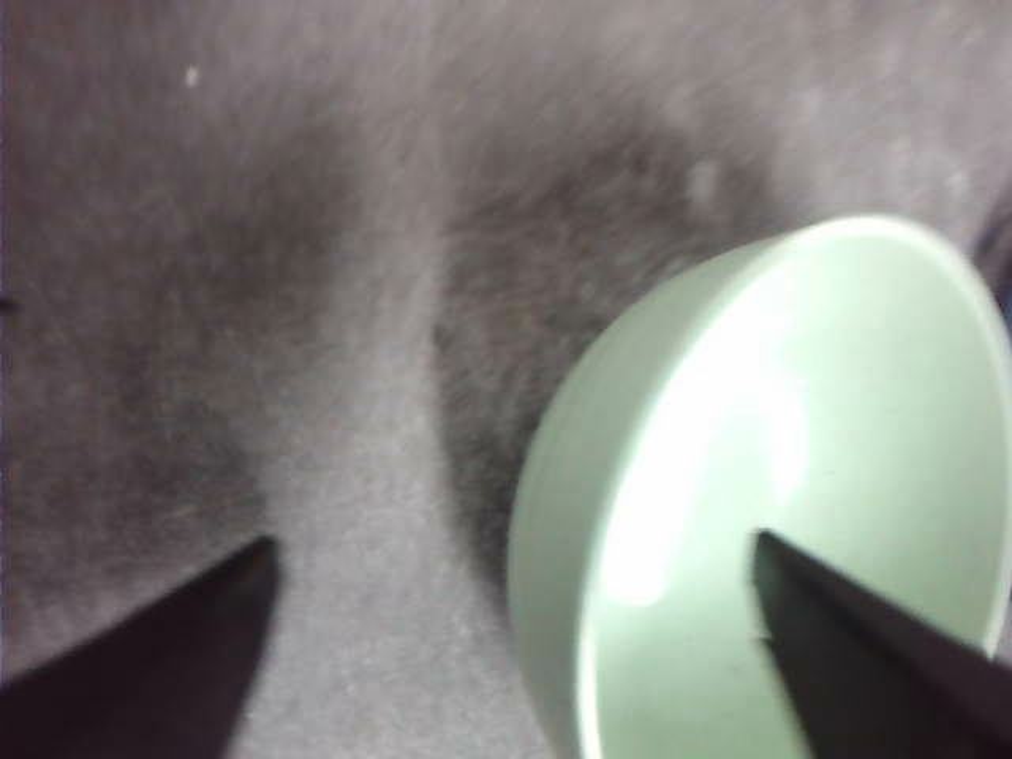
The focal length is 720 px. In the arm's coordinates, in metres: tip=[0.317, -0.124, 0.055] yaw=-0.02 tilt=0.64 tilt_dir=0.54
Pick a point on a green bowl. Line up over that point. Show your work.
Green bowl: at (810, 386)
Going straight down, the gripper lands at: (523, 552)
Offset right in the picture ≈ 0.099 m
Offset up in the picture ≈ 0.025 m
Picture right, in the arm's axes = (cos(yaw), sin(yaw)) = (cos(-0.02), sin(-0.02)) = (1.000, -0.020)
Picture up, in the arm's axes = (-sin(yaw), cos(yaw)) = (0.020, 1.000)
Move = offset right × picture right + offset up × picture up = 0.099 × (1.000, -0.020) + 0.025 × (0.020, 1.000) = (0.100, 0.023) m
New position = tip + move = (0.317, -0.124) + (0.100, 0.023) = (0.417, -0.101) m
Distance to move = √(0.100² + 0.023²) = 0.103 m
Lined up already (within 0.02 m)? 0.103 ≥ 0.02, so no
